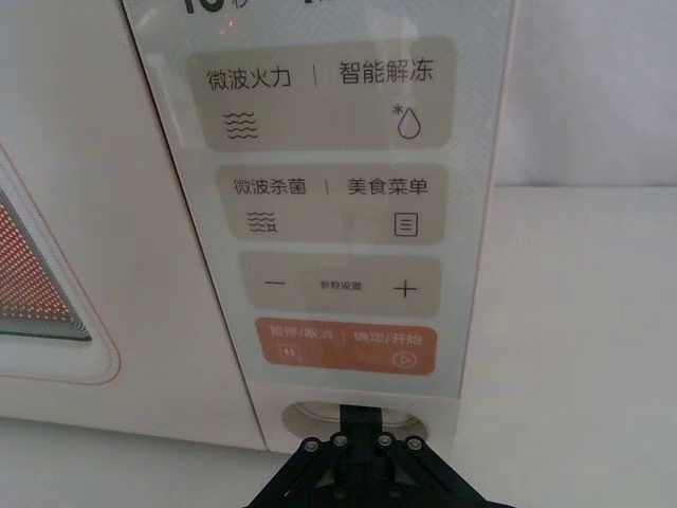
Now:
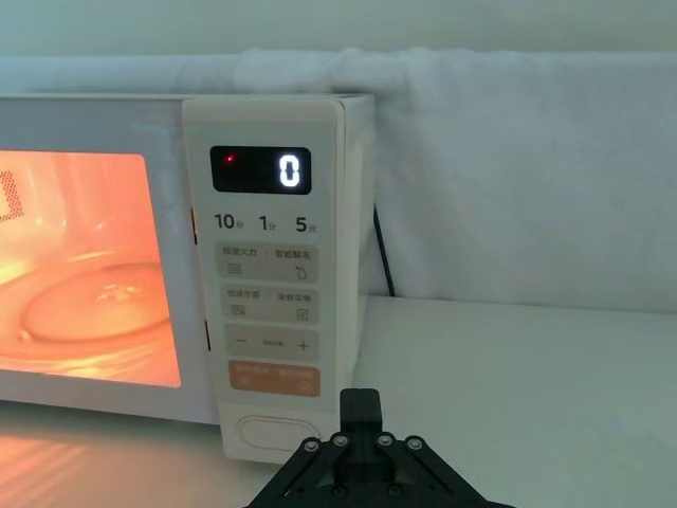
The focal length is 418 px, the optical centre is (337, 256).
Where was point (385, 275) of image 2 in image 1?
hidden
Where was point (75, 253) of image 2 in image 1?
hidden
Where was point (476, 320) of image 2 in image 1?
[599, 211]
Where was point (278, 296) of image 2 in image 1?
[350, 187]
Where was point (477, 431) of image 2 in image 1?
[652, 384]
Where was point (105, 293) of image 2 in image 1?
hidden
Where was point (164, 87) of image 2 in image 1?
out of view
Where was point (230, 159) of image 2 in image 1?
out of view
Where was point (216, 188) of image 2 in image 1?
out of view
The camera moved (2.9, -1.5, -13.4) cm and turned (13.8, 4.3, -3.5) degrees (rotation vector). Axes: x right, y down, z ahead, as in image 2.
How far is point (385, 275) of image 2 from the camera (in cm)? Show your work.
Same point in image 1: hidden, so can't triangulate
Depth by eye ≈ 55.5 cm
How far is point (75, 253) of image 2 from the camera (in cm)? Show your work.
Same point in image 1: hidden, so can't triangulate
Depth by eye ≈ 52.8 cm
